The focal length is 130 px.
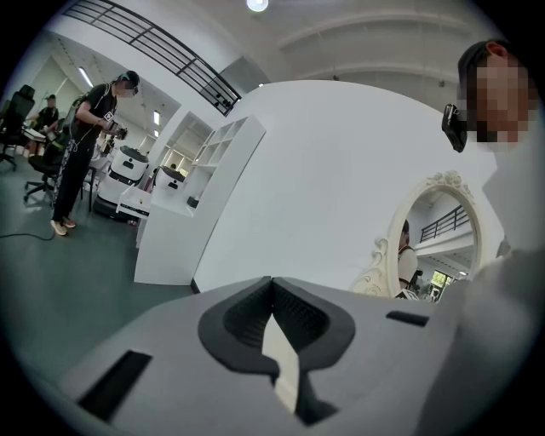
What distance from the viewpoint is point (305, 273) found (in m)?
0.60

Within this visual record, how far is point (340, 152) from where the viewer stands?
697 mm

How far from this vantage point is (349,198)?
1.941 feet

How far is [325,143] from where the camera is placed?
782mm

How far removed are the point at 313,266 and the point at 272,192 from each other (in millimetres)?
556

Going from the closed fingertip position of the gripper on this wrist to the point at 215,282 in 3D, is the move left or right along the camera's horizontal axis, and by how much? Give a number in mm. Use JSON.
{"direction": "left", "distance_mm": 473}

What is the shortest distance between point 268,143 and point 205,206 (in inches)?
32.62

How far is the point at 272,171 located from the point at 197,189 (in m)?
1.11

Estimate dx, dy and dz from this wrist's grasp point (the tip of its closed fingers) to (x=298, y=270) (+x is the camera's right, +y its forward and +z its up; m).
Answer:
(0.131, 0.513, -0.233)

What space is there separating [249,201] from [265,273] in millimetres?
554

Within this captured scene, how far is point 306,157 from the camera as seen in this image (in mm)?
830

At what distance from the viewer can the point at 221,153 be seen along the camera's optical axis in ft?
3.98

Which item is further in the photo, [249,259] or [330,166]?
[249,259]

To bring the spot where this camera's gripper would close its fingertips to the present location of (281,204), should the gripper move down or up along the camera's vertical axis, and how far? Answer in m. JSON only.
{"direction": "up", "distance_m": 0.119}

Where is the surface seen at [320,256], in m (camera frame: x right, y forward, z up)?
(0.240, 0.586, -0.204)

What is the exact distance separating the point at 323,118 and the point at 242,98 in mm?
2907

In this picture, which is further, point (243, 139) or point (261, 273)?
point (243, 139)

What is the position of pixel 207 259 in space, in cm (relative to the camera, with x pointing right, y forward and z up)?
(-59.7, 108.7, -41.4)

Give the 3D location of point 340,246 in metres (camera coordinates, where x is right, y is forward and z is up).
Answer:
(0.323, 0.551, -0.149)

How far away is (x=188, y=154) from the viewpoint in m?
2.70

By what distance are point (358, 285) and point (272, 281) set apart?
1.786 feet

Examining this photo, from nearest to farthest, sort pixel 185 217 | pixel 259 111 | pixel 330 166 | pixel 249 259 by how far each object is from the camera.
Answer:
1. pixel 330 166
2. pixel 249 259
3. pixel 185 217
4. pixel 259 111

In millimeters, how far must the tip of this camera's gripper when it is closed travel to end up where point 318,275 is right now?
552

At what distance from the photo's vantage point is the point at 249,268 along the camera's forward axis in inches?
31.18

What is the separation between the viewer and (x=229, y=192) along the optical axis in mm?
1172

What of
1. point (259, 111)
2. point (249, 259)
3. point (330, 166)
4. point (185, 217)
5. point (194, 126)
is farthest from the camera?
point (194, 126)
